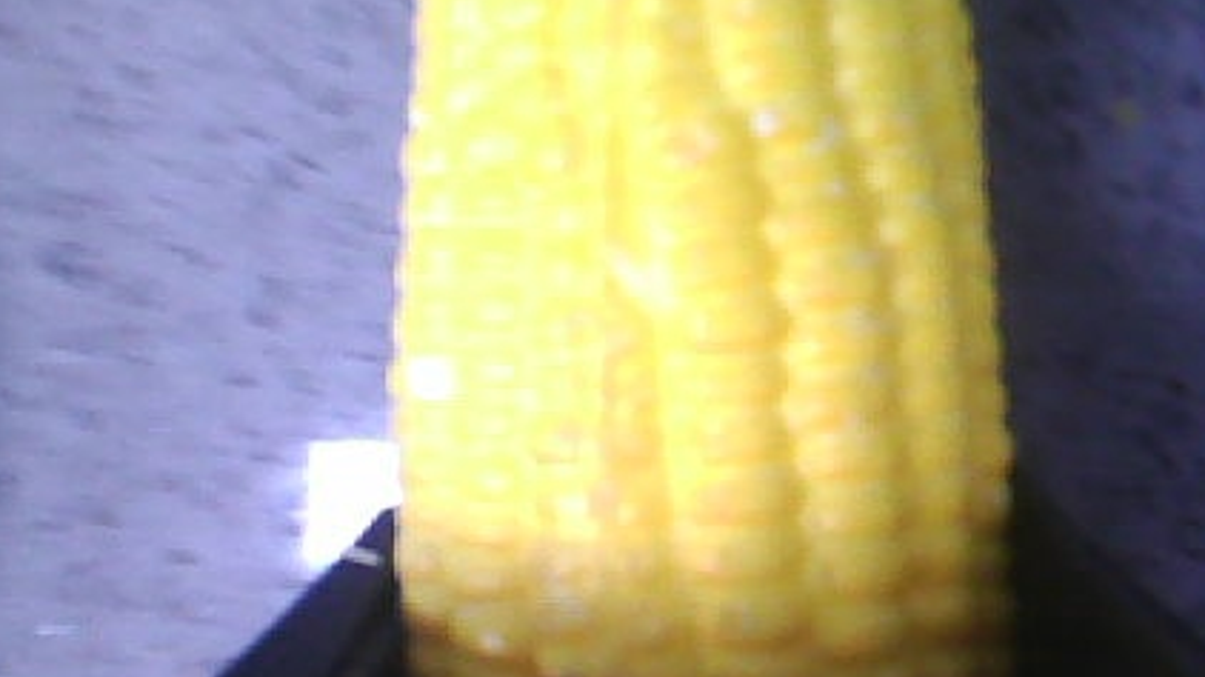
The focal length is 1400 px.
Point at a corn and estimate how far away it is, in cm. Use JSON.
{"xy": [701, 358], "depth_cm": 8.9}
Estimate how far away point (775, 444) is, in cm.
8.8
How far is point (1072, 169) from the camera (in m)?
0.142
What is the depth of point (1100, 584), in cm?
9.0
